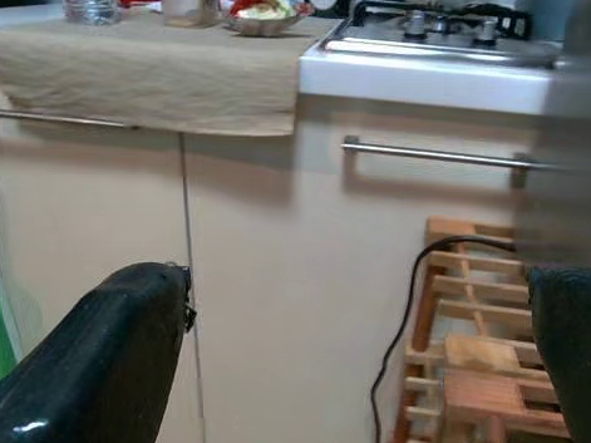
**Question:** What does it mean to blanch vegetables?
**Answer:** Boil them briefly, then chill in ice water

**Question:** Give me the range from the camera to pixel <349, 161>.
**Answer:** 553 mm

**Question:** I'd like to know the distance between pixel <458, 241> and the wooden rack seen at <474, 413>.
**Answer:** 245 mm

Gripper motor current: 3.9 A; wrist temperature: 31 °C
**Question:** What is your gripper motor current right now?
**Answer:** 3.9 A

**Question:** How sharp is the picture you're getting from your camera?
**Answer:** It's a bit soft and grainy, without much fine detail.

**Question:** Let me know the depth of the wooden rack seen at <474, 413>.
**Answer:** 313 mm

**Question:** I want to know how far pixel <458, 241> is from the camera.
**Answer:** 529 mm

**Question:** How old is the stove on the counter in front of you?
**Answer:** I can't tell from a photo.

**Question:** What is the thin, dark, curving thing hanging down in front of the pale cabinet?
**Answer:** A cable

